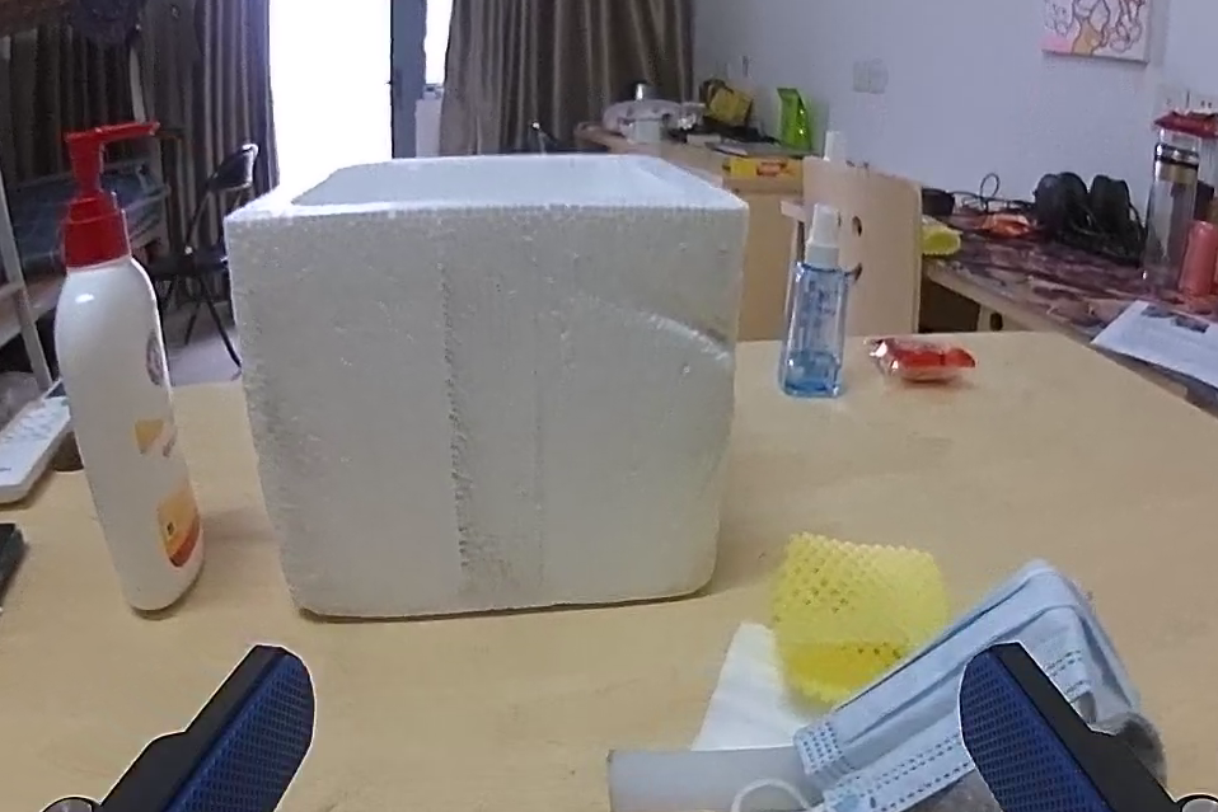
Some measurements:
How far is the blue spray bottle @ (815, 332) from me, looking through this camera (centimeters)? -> 51.2
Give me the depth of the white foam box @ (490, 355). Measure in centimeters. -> 25.9
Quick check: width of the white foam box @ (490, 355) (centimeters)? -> 17.4
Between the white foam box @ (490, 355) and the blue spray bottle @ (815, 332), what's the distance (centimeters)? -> 30.7
